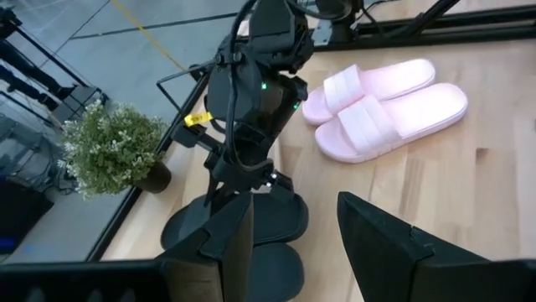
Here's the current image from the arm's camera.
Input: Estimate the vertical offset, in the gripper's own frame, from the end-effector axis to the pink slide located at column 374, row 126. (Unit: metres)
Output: 0.054 metres down
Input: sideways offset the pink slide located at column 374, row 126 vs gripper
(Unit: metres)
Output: 0.160 metres right
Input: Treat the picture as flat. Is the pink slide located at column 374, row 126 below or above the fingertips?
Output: Above
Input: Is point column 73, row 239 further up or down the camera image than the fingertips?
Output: Down
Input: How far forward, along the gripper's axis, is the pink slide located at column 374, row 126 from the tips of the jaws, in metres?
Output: 0.337 metres
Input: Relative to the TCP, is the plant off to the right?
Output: No
